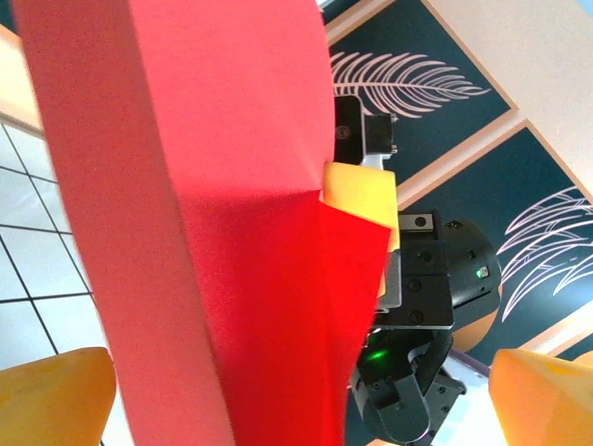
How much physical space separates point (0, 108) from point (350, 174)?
0.69 m

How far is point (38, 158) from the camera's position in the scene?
616 millimetres

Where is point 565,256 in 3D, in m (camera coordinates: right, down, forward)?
(0.501, 0.062, 0.730)

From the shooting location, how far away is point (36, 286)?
450mm

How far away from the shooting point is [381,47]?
0.85 metres

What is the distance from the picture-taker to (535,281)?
2.386 feet

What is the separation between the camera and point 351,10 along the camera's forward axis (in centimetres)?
86.8

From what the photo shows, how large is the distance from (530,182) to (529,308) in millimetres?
241

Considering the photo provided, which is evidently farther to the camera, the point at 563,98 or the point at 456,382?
the point at 563,98

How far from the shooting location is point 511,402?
86 mm

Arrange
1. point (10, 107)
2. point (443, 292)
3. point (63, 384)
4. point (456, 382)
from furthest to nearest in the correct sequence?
point (10, 107)
point (456, 382)
point (443, 292)
point (63, 384)

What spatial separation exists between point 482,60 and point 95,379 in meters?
0.93

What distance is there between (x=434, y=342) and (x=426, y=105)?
0.64m

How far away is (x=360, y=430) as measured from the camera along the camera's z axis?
70.2cm

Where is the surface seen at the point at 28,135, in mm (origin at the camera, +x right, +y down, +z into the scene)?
(-432, -141, 629)

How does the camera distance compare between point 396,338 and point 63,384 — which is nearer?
point 63,384

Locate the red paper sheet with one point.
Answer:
[227,232]

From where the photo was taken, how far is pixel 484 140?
0.79 metres
